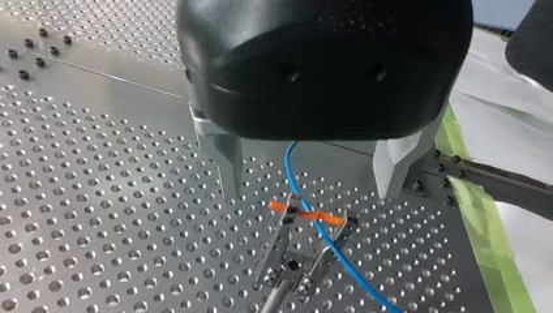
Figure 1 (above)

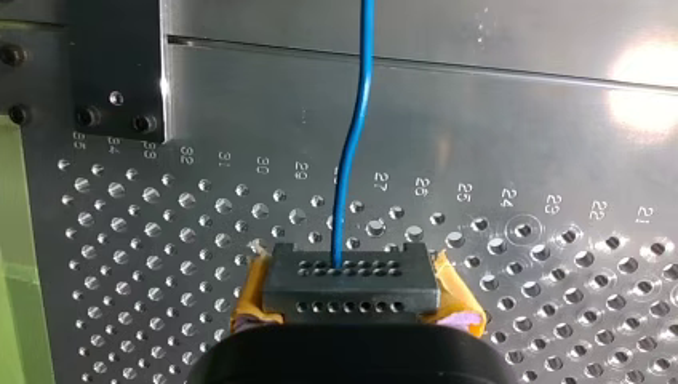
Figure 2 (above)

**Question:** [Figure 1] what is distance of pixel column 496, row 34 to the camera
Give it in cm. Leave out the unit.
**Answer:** 106.5

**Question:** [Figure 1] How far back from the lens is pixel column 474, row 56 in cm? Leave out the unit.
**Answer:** 90.0

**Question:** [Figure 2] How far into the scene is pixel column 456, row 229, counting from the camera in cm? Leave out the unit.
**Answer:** 23.5

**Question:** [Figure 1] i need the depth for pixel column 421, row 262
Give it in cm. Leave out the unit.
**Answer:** 39.2

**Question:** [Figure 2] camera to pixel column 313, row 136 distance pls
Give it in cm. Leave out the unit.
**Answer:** 23.2

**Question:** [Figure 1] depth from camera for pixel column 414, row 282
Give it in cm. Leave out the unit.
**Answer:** 37.1

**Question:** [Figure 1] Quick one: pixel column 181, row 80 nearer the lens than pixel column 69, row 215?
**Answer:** Nope

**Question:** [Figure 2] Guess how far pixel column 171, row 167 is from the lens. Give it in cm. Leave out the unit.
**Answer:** 25.0

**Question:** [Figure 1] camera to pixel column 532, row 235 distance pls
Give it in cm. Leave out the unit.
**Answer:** 46.7

